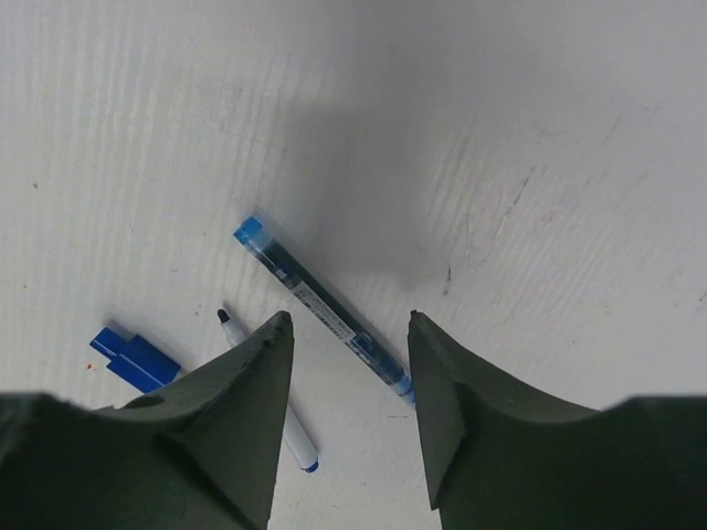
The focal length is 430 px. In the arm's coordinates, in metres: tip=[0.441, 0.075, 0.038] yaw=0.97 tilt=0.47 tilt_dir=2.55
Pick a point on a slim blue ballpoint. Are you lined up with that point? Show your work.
Slim blue ballpoint: pixel (323, 308)
Where the gripper would land: (351, 296)
Error right in the picture ≈ -0.011 m
Error up in the picture ≈ -0.004 m
Picture right, in the arm's axes = (cos(yaw), sin(yaw)) = (cos(0.97), sin(0.97)) = (0.565, 0.825)
Picture up, in the arm's axes = (-sin(yaw), cos(yaw)) = (-0.825, 0.565)
Move = error right × picture right + error up × picture up = -0.011 × (0.565, 0.825) + (-0.004) × (-0.825, 0.565) = (-0.003, -0.011) m
New position = tip + move = (0.441, 0.075) + (-0.003, -0.011) = (0.438, 0.064) m
Length of the move = √((-0.003)² + (-0.011)²) = 0.011 m
Lined up (within 0.02 m)? 0.011 < 0.02, so yes
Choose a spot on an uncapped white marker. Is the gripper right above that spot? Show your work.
Uncapped white marker: pixel (299, 443)
Where the gripper would land: (351, 296)
Error right in the picture ≈ -0.023 m
Error up in the picture ≈ -0.074 m
Picture right, in the arm's axes = (cos(yaw), sin(yaw)) = (cos(0.97), sin(0.97)) = (0.565, 0.825)
Picture up, in the arm's axes = (-sin(yaw), cos(yaw)) = (-0.825, 0.565)
Move = error right × picture right + error up × picture up = -0.023 × (0.565, 0.825) + (-0.074) × (-0.825, 0.565) = (0.048, -0.061) m
New position = tip + move = (0.441, 0.075) + (0.048, -0.061) = (0.489, 0.014) m
Length of the move = √(0.048² + (-0.061)²) = 0.078 m
Lined up (within 0.02 m)? 0.078 ≥ 0.02, so no
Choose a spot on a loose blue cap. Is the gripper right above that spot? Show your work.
Loose blue cap: pixel (136, 356)
Where the gripper would land: (351, 296)
Error right in the picture ≈ -0.084 m
Error up in the picture ≈ -0.024 m
Picture right, in the arm's axes = (cos(yaw), sin(yaw)) = (cos(0.97), sin(0.97)) = (0.565, 0.825)
Picture up, in the arm's axes = (-sin(yaw), cos(yaw)) = (-0.825, 0.565)
Move = error right × picture right + error up × picture up = -0.084 × (0.565, 0.825) + (-0.024) × (-0.825, 0.565) = (-0.028, -0.083) m
New position = tip + move = (0.441, 0.075) + (-0.028, -0.083) = (0.413, -0.008) m
Length of the move = √((-0.028)² + (-0.083)²) = 0.088 m
Lined up (within 0.02 m)? 0.088 ≥ 0.02, so no
